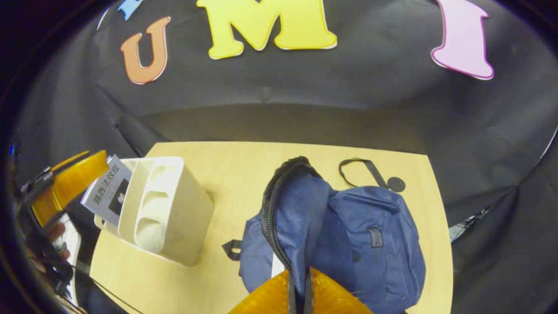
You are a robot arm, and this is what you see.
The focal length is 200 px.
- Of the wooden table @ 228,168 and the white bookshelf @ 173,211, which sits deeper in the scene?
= wooden table
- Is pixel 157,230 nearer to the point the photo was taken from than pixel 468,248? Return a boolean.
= True
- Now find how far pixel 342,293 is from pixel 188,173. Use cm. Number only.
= 45.1
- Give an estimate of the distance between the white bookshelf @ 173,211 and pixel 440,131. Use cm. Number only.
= 76.6
